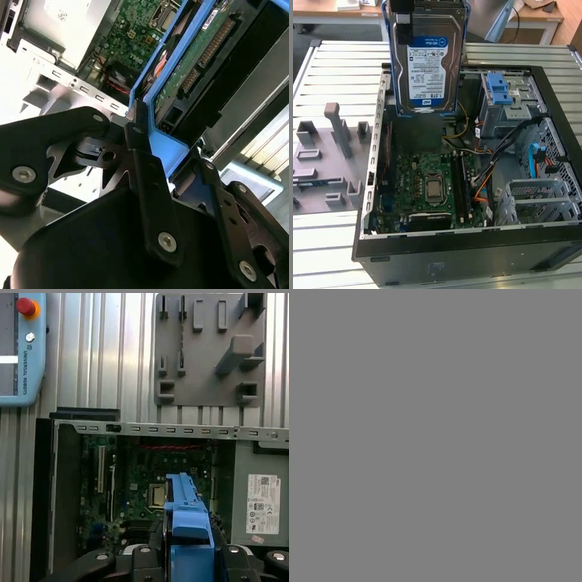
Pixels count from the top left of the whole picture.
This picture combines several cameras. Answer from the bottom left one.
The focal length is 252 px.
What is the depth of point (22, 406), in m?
0.46
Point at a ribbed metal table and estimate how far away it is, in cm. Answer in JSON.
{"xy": [125, 353], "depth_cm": 48.8}
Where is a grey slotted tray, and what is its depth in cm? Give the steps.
Pixel: (207, 372)
Opposite edges: (209, 405), (211, 293)
Apparent size = sqrt((211 - 209)^2 + (405 - 293)^2) = 112 px
Real size: about 21.5 cm
Distance from the camera = focal length * real size / apparent size = 252 * 21.5 / 112 = 48.4 cm
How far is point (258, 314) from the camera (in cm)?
47.2
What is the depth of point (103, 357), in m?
0.49
